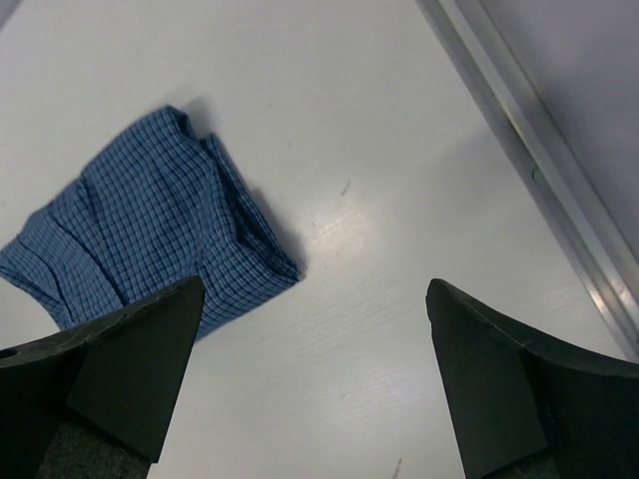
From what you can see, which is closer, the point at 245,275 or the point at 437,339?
the point at 437,339

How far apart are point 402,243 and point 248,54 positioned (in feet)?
0.72

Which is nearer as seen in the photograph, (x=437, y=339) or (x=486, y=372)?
(x=486, y=372)

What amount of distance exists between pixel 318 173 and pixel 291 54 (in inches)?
4.12

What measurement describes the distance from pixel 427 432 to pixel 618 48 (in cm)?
34.0

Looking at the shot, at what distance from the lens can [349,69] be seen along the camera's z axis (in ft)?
1.06

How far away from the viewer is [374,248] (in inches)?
13.56

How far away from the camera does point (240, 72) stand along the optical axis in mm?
356

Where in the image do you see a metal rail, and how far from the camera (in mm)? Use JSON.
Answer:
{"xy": [539, 170], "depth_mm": 303}

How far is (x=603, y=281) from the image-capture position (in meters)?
0.30

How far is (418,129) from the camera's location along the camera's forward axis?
0.31 meters

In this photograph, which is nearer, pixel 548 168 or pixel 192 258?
pixel 548 168

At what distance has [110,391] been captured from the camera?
0.09 m

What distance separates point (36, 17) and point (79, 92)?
0.09 m

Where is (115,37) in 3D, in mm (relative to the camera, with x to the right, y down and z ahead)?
(-216, -202, 393)

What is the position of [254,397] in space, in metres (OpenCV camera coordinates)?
(-0.079, 0.172, 0.416)

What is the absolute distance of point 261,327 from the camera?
397mm

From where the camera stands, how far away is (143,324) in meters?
0.10
